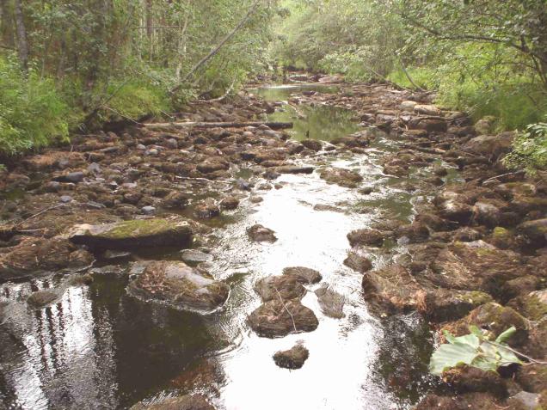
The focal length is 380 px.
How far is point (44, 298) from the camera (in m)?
4.43
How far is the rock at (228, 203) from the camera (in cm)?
757.4
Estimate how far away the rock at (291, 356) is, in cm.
370.1
